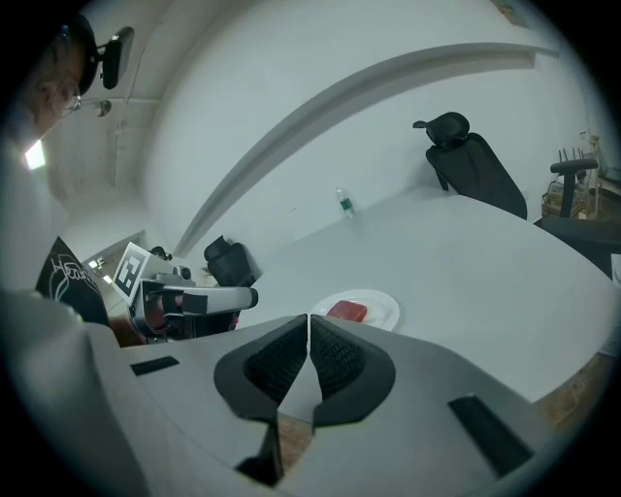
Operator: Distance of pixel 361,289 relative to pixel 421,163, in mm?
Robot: 850 millimeters
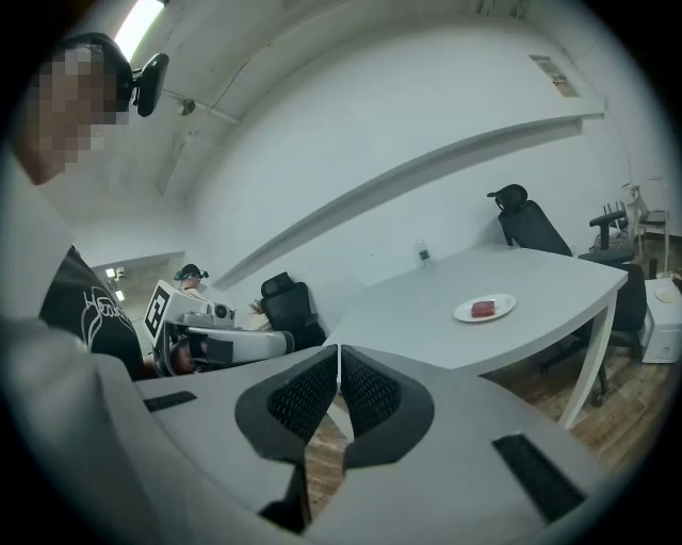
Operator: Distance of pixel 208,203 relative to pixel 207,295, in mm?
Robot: 1246 millimeters
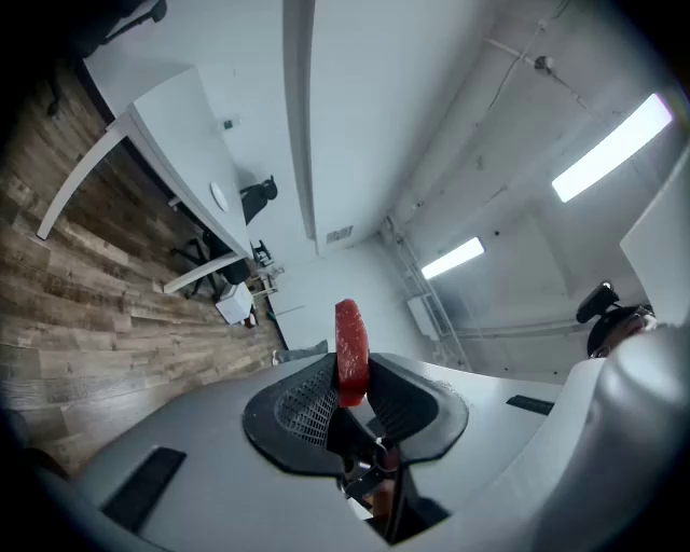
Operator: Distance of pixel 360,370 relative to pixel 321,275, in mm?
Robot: 3290 millimeters
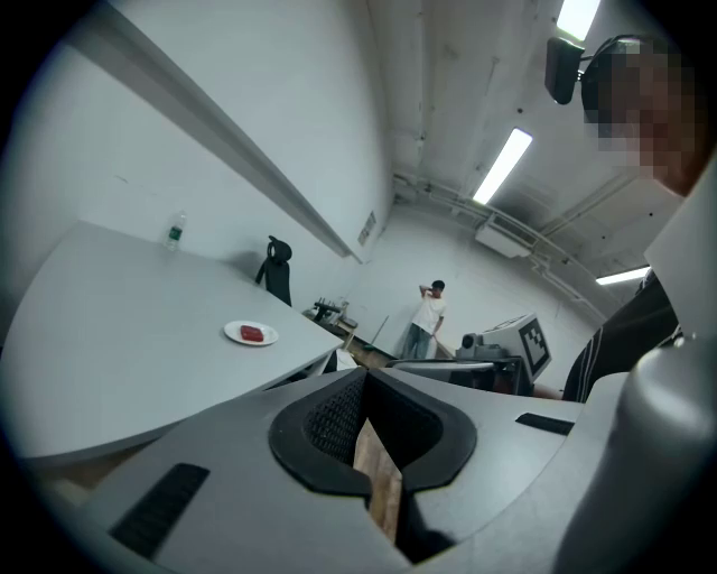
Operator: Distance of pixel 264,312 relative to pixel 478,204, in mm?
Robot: 3052 millimeters
